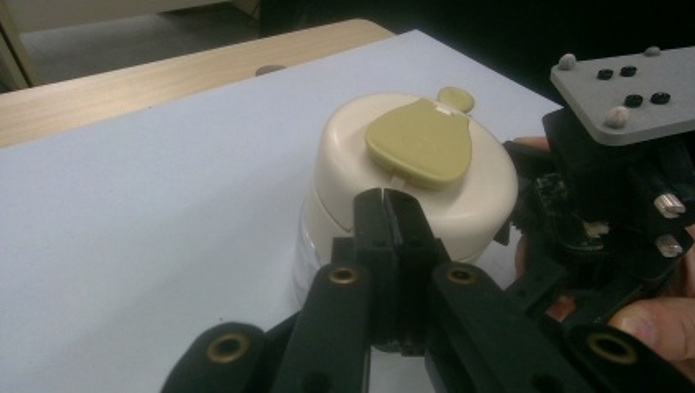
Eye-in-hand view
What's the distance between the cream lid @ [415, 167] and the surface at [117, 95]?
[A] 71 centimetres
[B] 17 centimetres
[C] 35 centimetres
C
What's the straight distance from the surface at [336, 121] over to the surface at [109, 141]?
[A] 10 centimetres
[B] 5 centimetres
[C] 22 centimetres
C
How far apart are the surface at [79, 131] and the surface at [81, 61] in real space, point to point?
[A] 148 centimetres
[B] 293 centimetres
A
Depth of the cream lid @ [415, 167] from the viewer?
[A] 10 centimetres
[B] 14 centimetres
A
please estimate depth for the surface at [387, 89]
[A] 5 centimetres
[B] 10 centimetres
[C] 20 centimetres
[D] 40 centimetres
D
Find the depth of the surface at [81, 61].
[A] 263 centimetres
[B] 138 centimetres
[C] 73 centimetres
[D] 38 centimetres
B
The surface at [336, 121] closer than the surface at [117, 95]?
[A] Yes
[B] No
A
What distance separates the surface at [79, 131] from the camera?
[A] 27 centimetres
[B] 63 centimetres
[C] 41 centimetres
A
